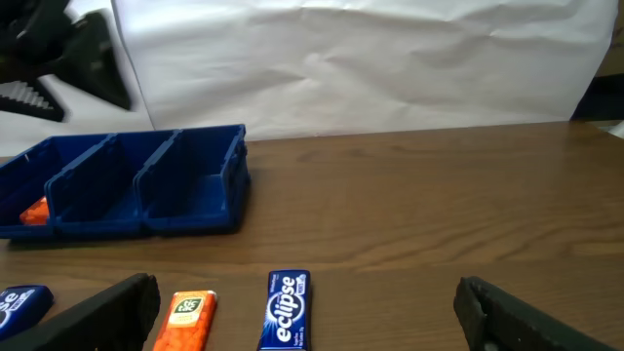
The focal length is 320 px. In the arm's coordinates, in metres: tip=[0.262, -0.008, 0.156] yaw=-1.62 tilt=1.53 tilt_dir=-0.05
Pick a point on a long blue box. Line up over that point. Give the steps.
Long blue box: at (143, 183)
Going straight down, the gripper lands: below the picture
Gap right in the picture ≈ -0.193 m
Gap up in the picture ≈ 0.223 m
Picture right, in the arm's axes = (cos(yaw), sin(yaw)) = (cos(-1.62), sin(-1.62)) = (-0.049, -0.999)
Picture up, in the arm's axes = (-sin(yaw), cos(yaw)) = (0.999, -0.049)
Move = gap right · picture right + gap up · picture up = -0.193 · (-0.049, -0.999) + 0.223 · (0.999, -0.049) = (0.232, 0.182) m
Target = tip + move = (0.262, -0.008) + (0.232, 0.182) = (0.494, 0.174) m
Length of the move = √(0.232² + 0.182²) = 0.295 m
Already lined up (within 0.02 m)? 0.295 ≥ 0.02, so no
